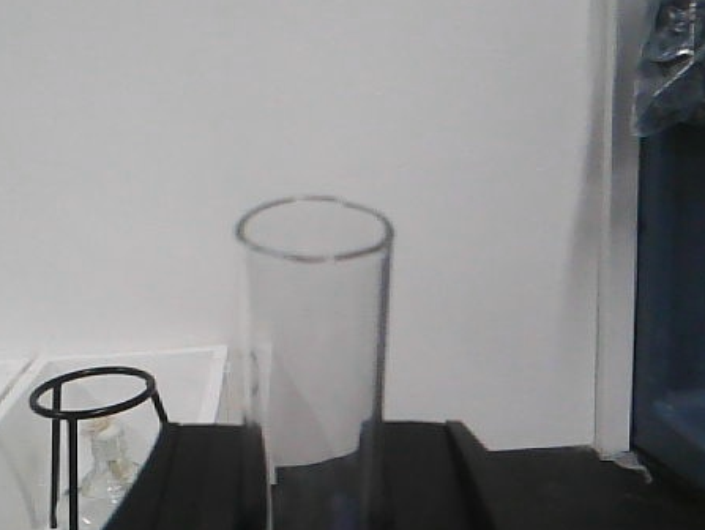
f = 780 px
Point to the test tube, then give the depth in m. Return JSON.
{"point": [313, 346], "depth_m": 0.103}

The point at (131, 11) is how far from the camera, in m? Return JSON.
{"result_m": 0.576}

